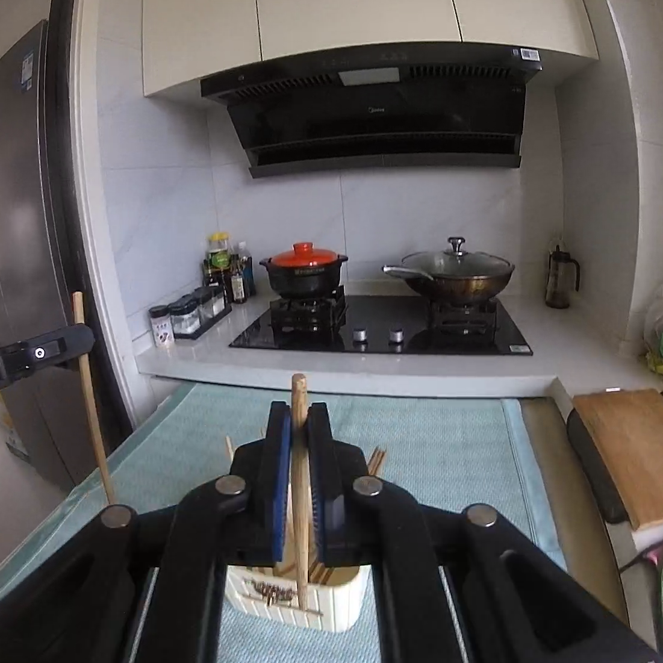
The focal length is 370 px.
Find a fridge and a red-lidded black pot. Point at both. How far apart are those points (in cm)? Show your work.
Fridge: pixel (6, 224), depth ~ 91.1 cm
Red-lidded black pot: pixel (300, 273), depth ~ 99.5 cm
Difference across the image ~ 98.0 cm
Depth difference = 99.5 - 91.1 = 8.4 cm
Total distance = sqrt(difference across the image**2 + depth difference**2) = sqrt(98.0**2 + 8.4**2) = 98.4 cm
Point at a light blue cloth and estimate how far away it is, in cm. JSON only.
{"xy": [454, 453], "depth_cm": 57.5}
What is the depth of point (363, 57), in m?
0.726
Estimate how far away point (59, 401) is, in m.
1.086
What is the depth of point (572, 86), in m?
0.721
